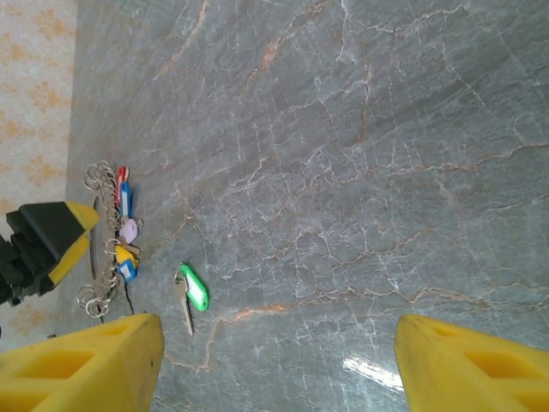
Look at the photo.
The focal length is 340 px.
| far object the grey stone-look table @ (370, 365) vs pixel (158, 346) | grey stone-look table @ (370, 365) |
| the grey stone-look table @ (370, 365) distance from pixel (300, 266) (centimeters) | 6.4 |
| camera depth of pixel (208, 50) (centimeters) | 28.5 |
